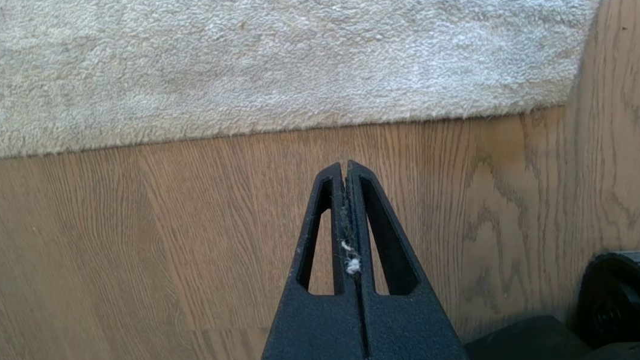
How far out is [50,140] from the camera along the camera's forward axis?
1.454 ft

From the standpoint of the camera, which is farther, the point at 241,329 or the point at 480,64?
the point at 241,329

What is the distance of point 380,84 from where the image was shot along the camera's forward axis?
404mm

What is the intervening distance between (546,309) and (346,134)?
1.178 feet

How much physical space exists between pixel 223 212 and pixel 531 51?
0.372 metres

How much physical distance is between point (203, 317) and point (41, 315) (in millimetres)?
243

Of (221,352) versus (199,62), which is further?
(221,352)

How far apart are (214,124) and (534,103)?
1.085 ft

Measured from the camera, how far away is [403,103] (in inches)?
15.92

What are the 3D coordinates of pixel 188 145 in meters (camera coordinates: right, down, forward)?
(-0.152, -0.039, 0.450)

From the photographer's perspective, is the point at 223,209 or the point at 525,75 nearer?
the point at 525,75

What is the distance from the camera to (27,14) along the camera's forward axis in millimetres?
394

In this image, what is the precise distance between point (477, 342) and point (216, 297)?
0.342m

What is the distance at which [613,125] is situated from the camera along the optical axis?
1.404 feet

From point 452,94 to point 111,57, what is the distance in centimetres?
35.2

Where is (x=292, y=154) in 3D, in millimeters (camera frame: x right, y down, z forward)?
(-32, -29, 450)

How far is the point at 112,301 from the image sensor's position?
53.8 centimetres

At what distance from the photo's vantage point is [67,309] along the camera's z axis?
21.51 inches

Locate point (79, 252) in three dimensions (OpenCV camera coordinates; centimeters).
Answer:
(-32.2, 9.7, 51.0)

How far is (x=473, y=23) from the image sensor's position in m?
0.379

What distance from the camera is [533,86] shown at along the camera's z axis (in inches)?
15.19
